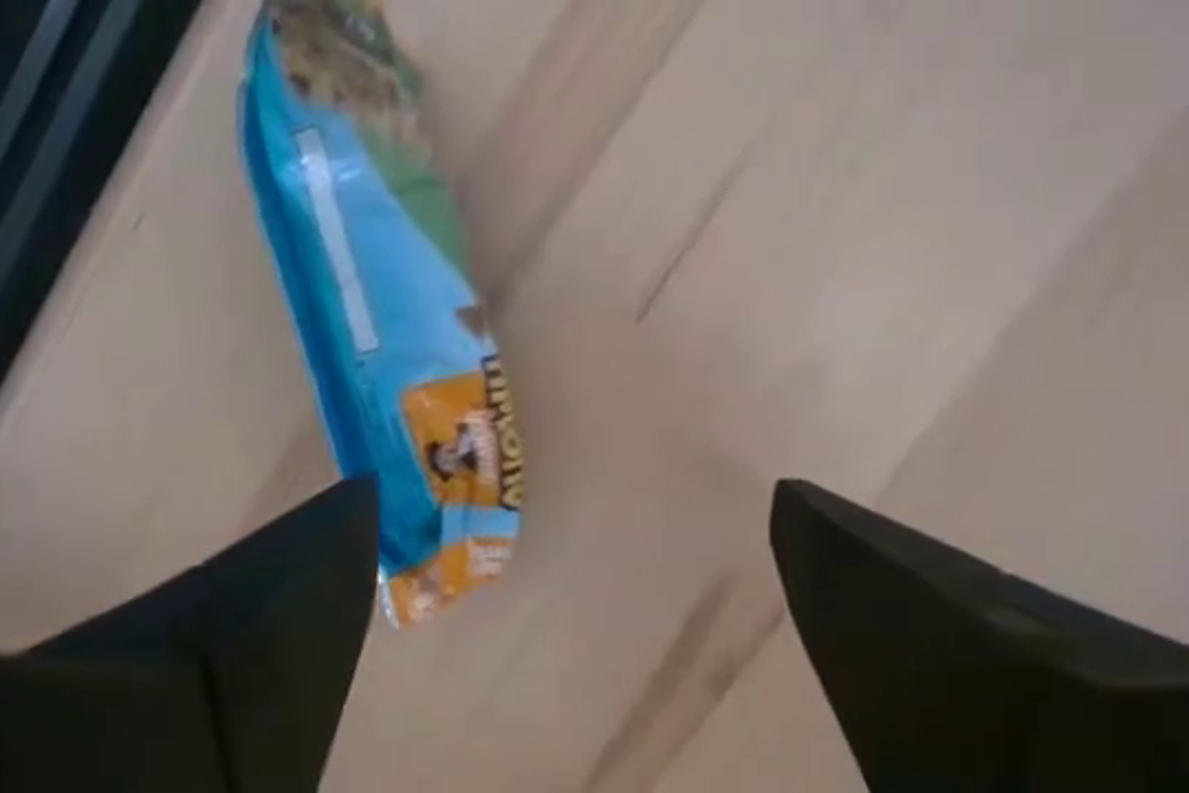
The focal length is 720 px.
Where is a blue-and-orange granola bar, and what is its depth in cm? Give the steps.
Position in the image: (375, 364)
Opposite edges: (295, 324), (467, 276)
Size in pixels = √((467 − 295)² + (324 − 276)²) = 179 px
Real size ≈ 3.4 cm
Distance from the camera = focal length × real size ÷ size in pixels = 720 × 3.4 ÷ 179 = 13.7 cm
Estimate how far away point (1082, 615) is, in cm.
6.5
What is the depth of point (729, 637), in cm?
16.0
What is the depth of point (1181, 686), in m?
0.048
